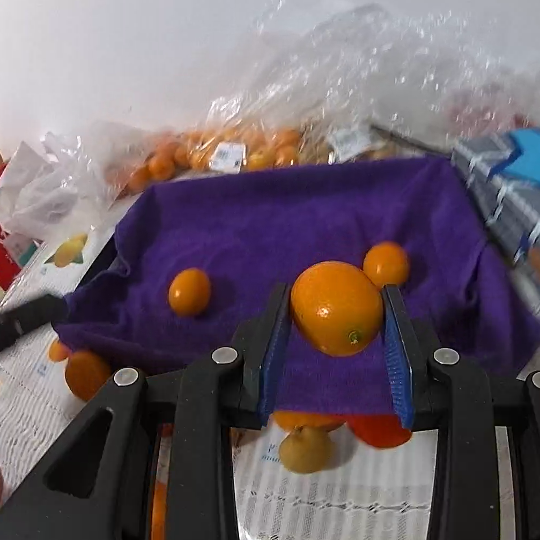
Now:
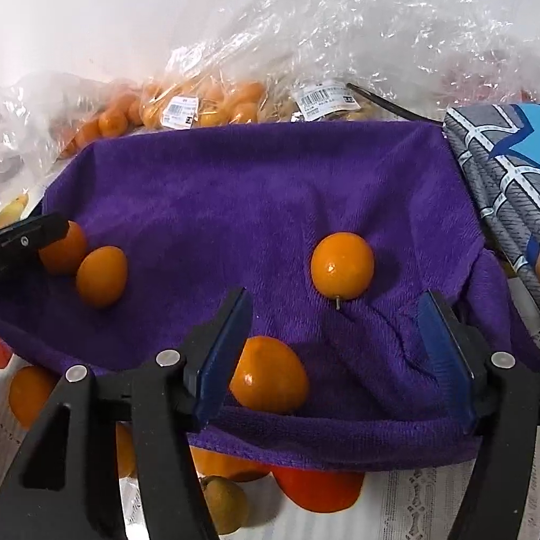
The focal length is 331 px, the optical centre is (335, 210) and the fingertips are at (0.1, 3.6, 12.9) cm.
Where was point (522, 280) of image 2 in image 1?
[521, 268]
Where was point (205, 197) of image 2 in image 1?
[265, 226]
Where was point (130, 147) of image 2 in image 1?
[189, 189]
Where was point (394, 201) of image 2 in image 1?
[418, 219]
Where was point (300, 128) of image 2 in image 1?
[339, 169]
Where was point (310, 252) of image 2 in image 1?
[361, 260]
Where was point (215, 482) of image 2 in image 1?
[307, 429]
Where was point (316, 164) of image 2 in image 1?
[355, 195]
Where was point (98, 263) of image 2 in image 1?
[185, 282]
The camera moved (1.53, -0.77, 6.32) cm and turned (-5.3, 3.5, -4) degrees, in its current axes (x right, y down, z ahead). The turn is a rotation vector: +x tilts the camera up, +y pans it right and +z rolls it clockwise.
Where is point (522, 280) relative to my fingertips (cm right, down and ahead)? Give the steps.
In image 1: (521, 268)
Lens distortion: too large to triangulate
Depth by eye ≈ 16.3 cm
Right of the camera ≈ 10.6 cm
Down from the camera ≈ 4.0 cm
From the fingertips = (right, down, depth) − fingertips = (10.6, 4.0, 16.3) − (0.1, 3.6, 12.9) = (10.5, 0.4, 3.4) cm
Between the fingers? no
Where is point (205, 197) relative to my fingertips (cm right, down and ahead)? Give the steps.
In image 1: (265, 226)
Lens distortion: too large to triangulate
Depth by eye ≈ 23.9 cm
Right of the camera ≈ -9.9 cm
Down from the camera ≈ -1.0 cm
From the fingertips = (right, down, depth) − fingertips = (-9.9, -1.0, 23.9) − (0.1, 3.6, 12.9) = (-10.0, -4.6, 11.0) cm
Between the fingers? no
